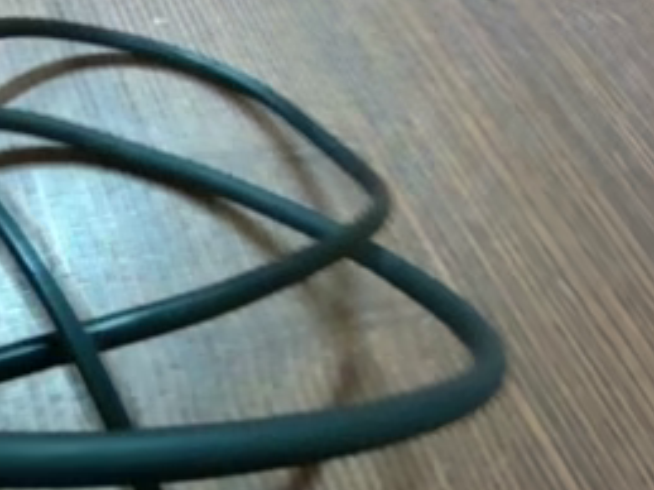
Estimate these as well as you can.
pixel (647, 466) depth from viewpoint (cm):
14.4
pixel (342, 291) depth from viewpoint (cm):
14.3
more distant of pixel (218, 443) / pixel (102, 268):
pixel (102, 268)
pixel (286, 61) observed depth (cm):
17.2
distance camera to pixel (554, 226) (cm):
17.0
measured depth of pixel (571, 294) (cm):
16.0
